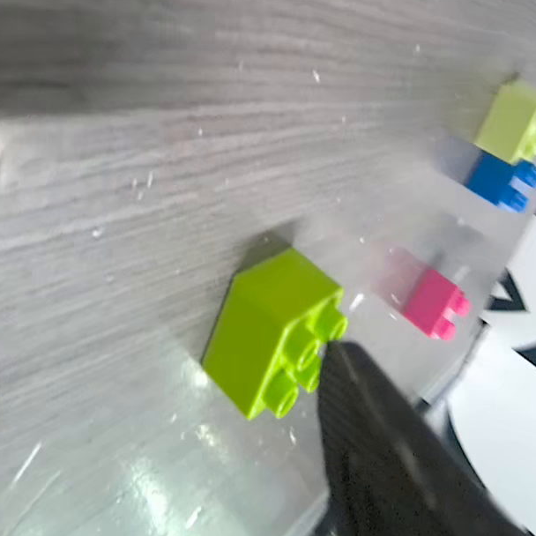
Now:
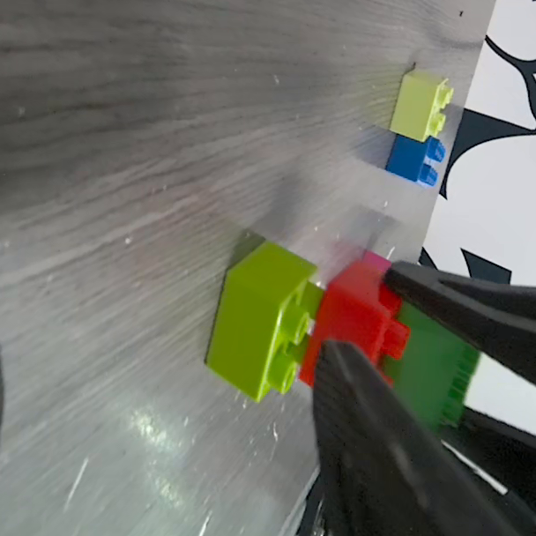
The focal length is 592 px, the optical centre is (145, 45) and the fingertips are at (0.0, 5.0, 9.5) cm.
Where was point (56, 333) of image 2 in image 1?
out of view
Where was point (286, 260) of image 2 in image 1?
[306, 275]
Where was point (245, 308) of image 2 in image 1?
[247, 320]
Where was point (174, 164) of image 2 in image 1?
[164, 157]
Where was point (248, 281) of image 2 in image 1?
[256, 292]
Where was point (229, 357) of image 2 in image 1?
[224, 367]
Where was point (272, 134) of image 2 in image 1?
[307, 135]
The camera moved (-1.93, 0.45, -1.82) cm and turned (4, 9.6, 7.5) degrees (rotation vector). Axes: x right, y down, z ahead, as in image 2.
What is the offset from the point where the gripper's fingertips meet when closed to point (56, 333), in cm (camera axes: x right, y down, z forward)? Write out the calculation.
Match in image 1: out of view, so can't triangulate
Depth: about 11.2 cm
Right of the camera: about -1.7 cm
Down from the camera: about 5.1 cm
Offset = (right, down, depth) - fingertips = (-1.7, 5.1, 11.2) - (0.0, 5.0, 9.5) = (-1.7, 0.1, 1.7) cm
Between the fingers? maybe
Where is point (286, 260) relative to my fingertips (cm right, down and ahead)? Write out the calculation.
Match in image 1: (306, 275)
Lens distortion: small
Without the rotation = (306, 275) rotated by (-4, -9.6, -7.5) degrees = (237, 298)
Shift in x = 237 - 286 = -49 px
Pixels from centre = 237 - 145 = 92 px
Depth = (focal length * move right - pixels from centre * move ahead) / shift = (592 * (-1.93) - 92 * (-1.82)) / (-49) = (-1142.56 - (-167.44)) / (-49) = -975.12 / (-49) = 19.9 cm
Right of the camera: about 4.7 cm
Down from the camera: about 6.8 cm
Offset = (right, down, depth) - fingertips = (4.7, 6.8, 19.9) - (0.0, 5.0, 9.5) = (4.7, 1.8, 10.4) cm
Between the fingers? no
